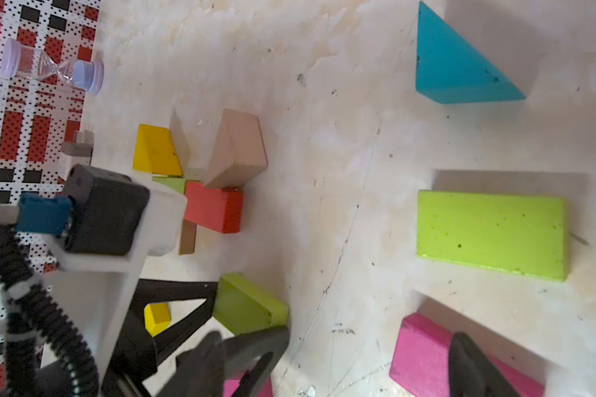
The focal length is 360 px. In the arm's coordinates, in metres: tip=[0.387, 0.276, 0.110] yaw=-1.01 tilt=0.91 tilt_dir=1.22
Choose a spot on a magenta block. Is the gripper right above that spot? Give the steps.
Magenta block: pixel (417, 361)
Going straight down, the gripper lands at: (461, 304)
Offset right in the image: about -0.017 m
Offset up in the image: about -0.023 m
Image right, in the arm's axes = (cos(yaw), sin(yaw)) = (cos(-1.01), sin(-1.01)) = (0.532, -0.847)
Image up, in the arm's axes = (-sin(yaw), cos(yaw)) = (0.847, 0.532)
Move = offset right * image right + offset up * image up = -0.017 * (0.532, -0.847) + (-0.023) * (0.847, 0.532) = (-0.029, 0.002) m
Goal = tip + move = (0.387, 0.276) + (-0.029, 0.002) = (0.358, 0.278) m
Length of the move = sqrt((-0.029)^2 + 0.002^2) = 0.029 m
Lined up (within 0.02 m)? 0.029 >= 0.02, so no
